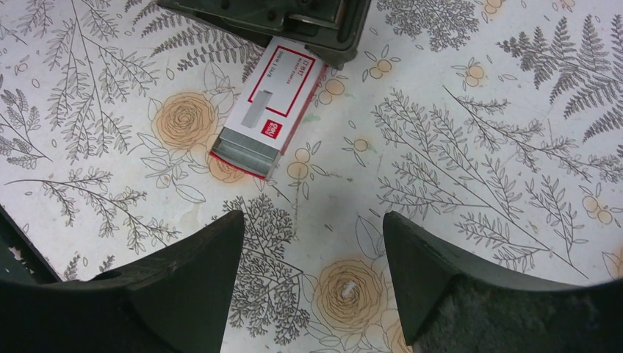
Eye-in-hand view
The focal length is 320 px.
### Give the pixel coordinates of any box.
(x=268, y=110)

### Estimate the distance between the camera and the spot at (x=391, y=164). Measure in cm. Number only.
19.4

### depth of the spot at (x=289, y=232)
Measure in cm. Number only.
18.5

